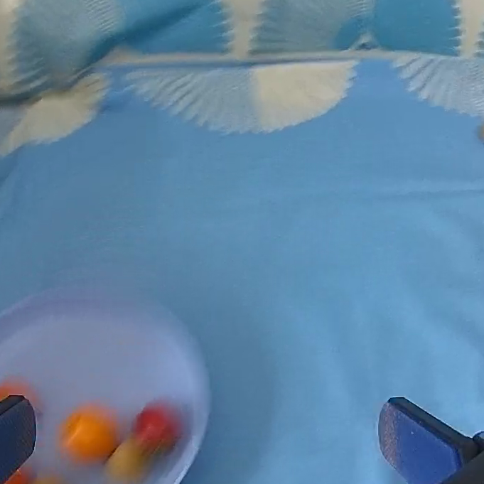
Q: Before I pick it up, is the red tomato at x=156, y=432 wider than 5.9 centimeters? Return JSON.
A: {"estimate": false}
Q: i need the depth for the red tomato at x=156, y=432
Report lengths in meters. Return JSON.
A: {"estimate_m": 0.333}
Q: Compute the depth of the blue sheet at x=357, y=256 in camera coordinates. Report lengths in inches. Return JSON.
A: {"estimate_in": 17.2}
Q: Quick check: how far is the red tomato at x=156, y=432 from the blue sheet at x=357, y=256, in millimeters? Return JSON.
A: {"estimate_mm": 225}
